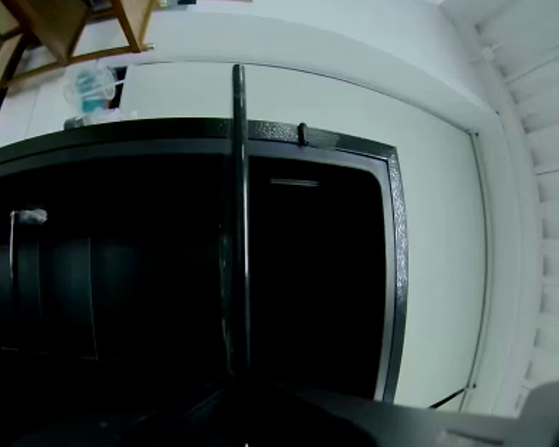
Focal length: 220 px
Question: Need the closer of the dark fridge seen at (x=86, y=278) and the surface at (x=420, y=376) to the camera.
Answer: dark fridge seen at (x=86, y=278)

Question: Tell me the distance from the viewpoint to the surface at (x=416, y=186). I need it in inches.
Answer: 41.1

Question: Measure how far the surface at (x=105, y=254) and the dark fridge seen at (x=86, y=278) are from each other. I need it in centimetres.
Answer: 6.9

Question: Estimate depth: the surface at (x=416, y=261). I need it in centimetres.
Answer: 96.3

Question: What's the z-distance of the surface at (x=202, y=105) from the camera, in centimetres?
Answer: 77.8

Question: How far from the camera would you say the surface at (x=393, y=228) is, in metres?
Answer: 0.209

